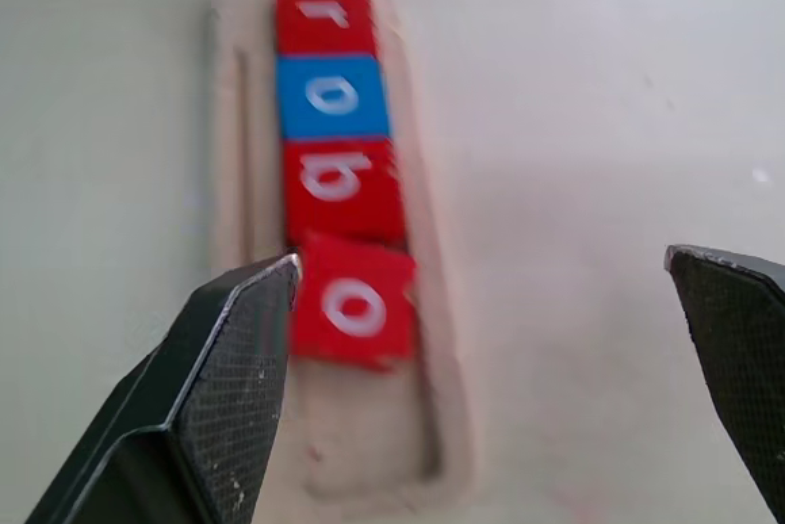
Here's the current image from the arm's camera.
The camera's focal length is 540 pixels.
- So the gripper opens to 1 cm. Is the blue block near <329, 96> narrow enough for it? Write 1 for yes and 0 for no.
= 0
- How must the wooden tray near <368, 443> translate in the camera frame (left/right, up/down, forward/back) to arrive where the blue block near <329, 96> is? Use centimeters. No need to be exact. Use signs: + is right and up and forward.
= (-1, +9, +3)
